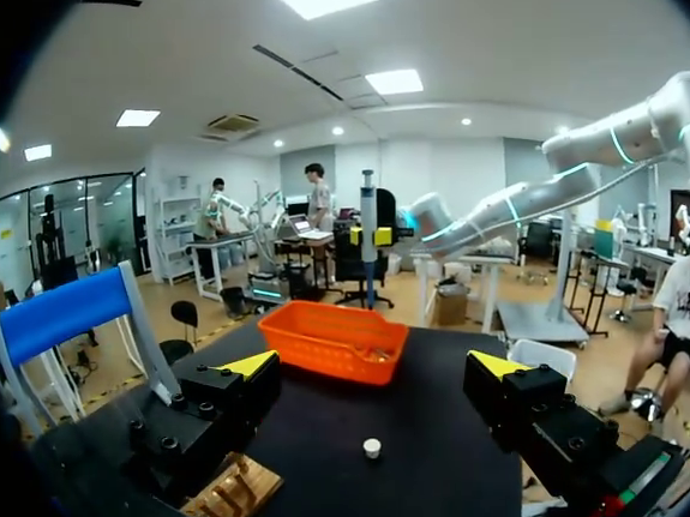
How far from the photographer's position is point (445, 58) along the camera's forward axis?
1.83 m

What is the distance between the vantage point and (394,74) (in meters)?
2.28

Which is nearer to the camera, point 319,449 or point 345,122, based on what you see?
point 319,449

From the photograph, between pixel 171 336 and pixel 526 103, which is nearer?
pixel 171 336

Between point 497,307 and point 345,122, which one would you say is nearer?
point 497,307

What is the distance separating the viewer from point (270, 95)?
2.74 metres

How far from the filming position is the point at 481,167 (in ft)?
14.27

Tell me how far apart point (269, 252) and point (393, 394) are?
276.4 centimetres

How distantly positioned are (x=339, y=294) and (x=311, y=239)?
891 millimetres

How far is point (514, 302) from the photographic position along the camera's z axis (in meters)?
2.19

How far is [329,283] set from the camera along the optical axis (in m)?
3.36

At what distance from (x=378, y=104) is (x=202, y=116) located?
2688mm

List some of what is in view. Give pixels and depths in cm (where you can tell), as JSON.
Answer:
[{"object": "white stopper", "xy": [371, 448], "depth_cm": 26.2}, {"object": "basket", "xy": [336, 341]}, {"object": "rack", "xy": [233, 500]}]

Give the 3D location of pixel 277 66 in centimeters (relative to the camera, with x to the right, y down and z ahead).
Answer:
(-75.9, -199.0, 203.6)

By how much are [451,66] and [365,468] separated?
312.8 cm

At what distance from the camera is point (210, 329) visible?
2216 mm

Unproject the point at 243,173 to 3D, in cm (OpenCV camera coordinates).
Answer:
(-238.2, -194.6, 532.2)

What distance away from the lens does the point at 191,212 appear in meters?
4.20
